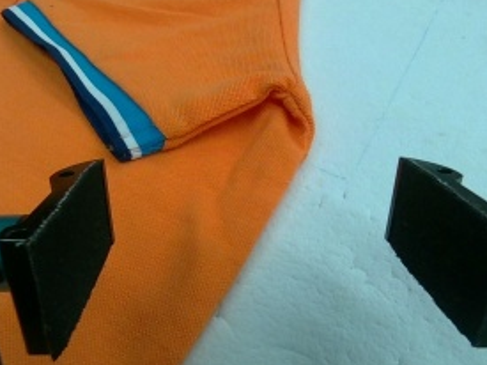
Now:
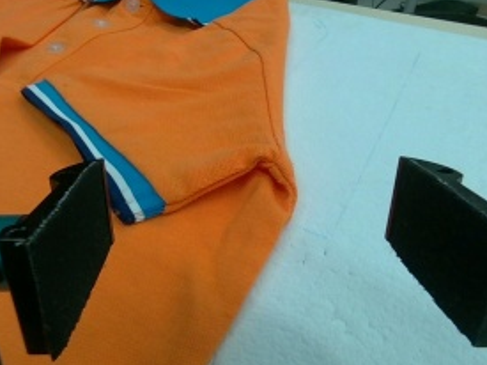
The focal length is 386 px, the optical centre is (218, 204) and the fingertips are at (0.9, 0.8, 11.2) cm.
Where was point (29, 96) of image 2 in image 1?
[10, 19]
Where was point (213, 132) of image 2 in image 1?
[220, 59]
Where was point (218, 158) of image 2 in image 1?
[226, 88]
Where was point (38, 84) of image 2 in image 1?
[20, 5]
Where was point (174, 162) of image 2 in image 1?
[175, 92]
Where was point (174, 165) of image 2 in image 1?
[175, 96]
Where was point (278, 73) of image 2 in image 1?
out of view
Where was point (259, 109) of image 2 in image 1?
[272, 34]
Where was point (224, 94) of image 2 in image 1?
[231, 18]
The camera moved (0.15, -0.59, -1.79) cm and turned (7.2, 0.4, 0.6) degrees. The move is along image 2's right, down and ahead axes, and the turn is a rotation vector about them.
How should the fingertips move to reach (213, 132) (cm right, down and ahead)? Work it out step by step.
Match in image 1: (220, 59)
Lens distortion: small
Corrected for the turn = (220, 59) rotated by (-7.2, -0.4, -0.6) degrees = (216, 112)
Parallax in y = 112 - 132 = -20 px
Pixels from centre = 112 - 204 = -92 px
Depth = (focal length · move down - pixels from centre · move ahead) / parallax = (386 · (-0.59) - (-92) · (-1.79)) / (-20) = (-227.74 - 164.68) / (-20) = -392.42 / (-20) = 19.6 cm
Right of the camera = (x - centre x) · depth / focal length = (213 - 218) · 19.6 / 386 = -0.3 cm
Down from the camera = (y - centre y) · depth / focal length = (132 - 204) · 19.6 / 386 = -3.7 cm
Offset = (right, down, depth) - fingertips = (-0.3, -3.7, 19.6) - (0.9, 0.8, 11.2) = (-1.2, -4.5, 8.4) cm
Between the fingers? no
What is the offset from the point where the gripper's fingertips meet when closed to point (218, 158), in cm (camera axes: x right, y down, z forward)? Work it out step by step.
Match in image 1: (226, 88)
Lens distortion: small
Corrected for the turn = (226, 88) rotated by (-7.2, -0.4, -0.6) degrees = (222, 139)
Parallax in y = 139 - 158 = -19 px
Pixels from centre = 139 - 204 = -65 px
Depth = (focal length · move down - pixels from centre · move ahead) / parallax = (386 · (-0.59) - (-65) · (-1.79)) / (-19) = (-227.74 - 116.35) / (-19) = -344.09 / (-19) = 18.1 cm
Right of the camera = (x - centre x) · depth / focal length = (218 - 218) · 18.1 / 386 = 0.0 cm
Down from the camera = (y - centre y) · depth / focal length = (158 - 204) · 18.1 / 386 = -2.2 cm
Offset = (right, down, depth) - fingertips = (0.0, -2.2, 18.1) - (0.9, 0.8, 11.2) = (-0.9, -3.0, 6.9) cm
Between the fingers? no
